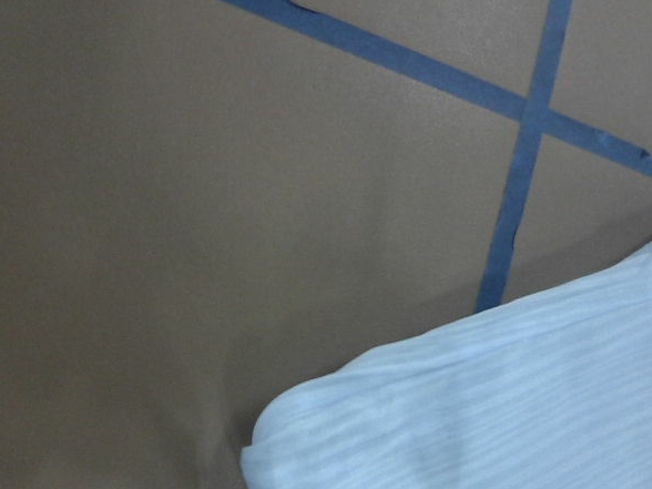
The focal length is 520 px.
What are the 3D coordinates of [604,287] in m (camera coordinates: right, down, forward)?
(0.101, 0.016, 0.187)

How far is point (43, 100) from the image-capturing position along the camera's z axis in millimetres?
149

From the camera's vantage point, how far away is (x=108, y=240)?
5.99 inches

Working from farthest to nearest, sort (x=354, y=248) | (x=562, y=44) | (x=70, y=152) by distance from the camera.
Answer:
1. (x=562, y=44)
2. (x=354, y=248)
3. (x=70, y=152)

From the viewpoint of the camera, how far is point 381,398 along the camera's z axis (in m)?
0.164

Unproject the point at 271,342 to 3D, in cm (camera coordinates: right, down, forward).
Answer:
(-1.7, 3.1, 16.3)

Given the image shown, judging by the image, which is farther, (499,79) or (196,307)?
(499,79)

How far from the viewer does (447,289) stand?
0.588ft

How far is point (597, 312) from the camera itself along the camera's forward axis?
0.609 feet

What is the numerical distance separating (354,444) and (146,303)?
0.253 feet

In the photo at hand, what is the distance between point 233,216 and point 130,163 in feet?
0.112

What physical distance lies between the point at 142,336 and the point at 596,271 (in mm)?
163

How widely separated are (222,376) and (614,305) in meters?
0.141

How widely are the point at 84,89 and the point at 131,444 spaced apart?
0.346 feet

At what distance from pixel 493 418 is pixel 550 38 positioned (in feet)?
0.458

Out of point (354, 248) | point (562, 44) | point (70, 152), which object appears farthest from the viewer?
point (562, 44)

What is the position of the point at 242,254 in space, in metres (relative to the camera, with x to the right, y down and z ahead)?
(-0.026, 0.003, 0.163)

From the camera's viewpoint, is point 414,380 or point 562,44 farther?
point 562,44

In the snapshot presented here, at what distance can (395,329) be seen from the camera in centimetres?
17.3

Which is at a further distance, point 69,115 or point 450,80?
point 450,80

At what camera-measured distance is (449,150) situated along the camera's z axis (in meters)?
0.183

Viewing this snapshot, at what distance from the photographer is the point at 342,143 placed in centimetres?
17.3

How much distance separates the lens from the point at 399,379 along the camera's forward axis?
167 mm
